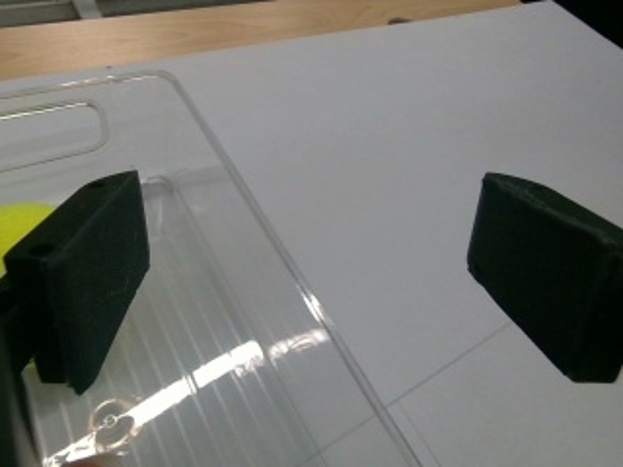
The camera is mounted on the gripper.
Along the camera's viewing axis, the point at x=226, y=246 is 241 mm out.
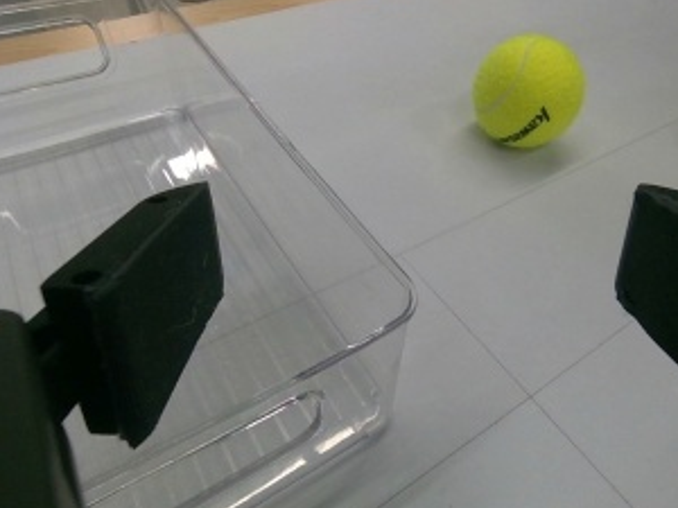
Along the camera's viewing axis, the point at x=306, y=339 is 211 mm out.
